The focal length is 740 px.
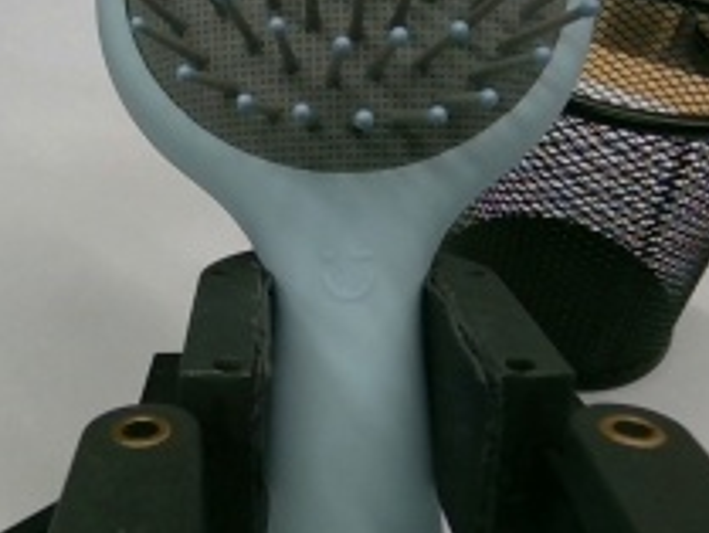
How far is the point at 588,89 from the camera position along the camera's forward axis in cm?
24.5

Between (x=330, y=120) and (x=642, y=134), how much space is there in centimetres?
11.3

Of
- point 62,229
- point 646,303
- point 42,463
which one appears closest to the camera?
point 42,463

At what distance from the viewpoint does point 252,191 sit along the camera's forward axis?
8.7 centimetres

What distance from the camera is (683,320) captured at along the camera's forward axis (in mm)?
268

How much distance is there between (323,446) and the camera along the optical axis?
0.271ft

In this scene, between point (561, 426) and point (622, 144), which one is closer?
point (561, 426)

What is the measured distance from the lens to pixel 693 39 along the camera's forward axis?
229 mm

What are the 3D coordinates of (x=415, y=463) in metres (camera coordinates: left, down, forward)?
(-0.007, 0.022, 0.085)

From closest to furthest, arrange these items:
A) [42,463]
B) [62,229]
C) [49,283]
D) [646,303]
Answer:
[42,463], [646,303], [49,283], [62,229]

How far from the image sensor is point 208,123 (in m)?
0.09

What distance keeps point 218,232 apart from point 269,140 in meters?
0.20

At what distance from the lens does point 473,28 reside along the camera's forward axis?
0.293ft

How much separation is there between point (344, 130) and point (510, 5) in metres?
0.03

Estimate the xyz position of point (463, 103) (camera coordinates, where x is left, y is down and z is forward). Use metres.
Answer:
(-0.013, -0.020, 0.091)

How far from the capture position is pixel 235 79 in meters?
0.09

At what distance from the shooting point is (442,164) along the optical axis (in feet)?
0.30

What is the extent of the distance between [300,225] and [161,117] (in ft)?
0.08

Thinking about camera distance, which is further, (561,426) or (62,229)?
(62,229)

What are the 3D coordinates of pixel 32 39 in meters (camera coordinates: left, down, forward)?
(0.184, -0.130, 0.403)

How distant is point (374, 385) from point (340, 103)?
1.31 inches

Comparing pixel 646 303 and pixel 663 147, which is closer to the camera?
pixel 663 147

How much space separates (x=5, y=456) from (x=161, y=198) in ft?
0.42
